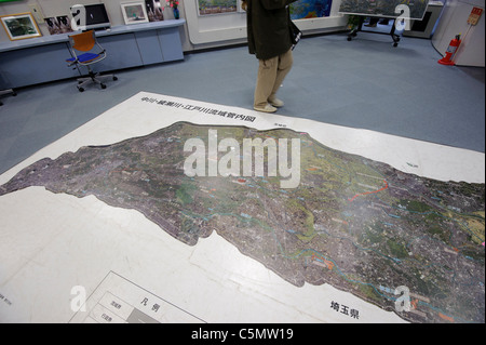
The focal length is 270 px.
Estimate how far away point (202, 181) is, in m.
2.54
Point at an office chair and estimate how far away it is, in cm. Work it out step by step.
Position in the image: (86, 57)
Edge pixels: (80, 34), (102, 88)
Apparent span = sqrt((102 - 80)^2 + (88 - 34)^2) = 58 px
Actual span: about 85.2 cm
Depth = focal length * actual span / apparent span = 270 * 85.2 / 58 = 396.6 cm
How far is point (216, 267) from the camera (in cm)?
198.6
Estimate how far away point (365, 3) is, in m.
5.14
